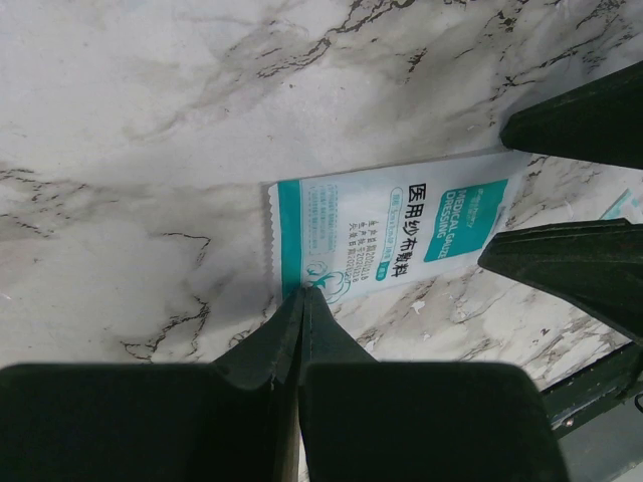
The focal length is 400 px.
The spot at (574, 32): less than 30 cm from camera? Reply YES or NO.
YES
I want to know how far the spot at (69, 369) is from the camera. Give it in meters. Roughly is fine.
approximately 0.03 m
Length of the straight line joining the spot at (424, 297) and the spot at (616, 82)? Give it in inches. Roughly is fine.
approximately 4 in
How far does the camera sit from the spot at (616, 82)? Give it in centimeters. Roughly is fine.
approximately 12 cm
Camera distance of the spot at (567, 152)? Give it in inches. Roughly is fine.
approximately 6 in
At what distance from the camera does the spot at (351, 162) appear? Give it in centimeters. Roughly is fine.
approximately 13 cm
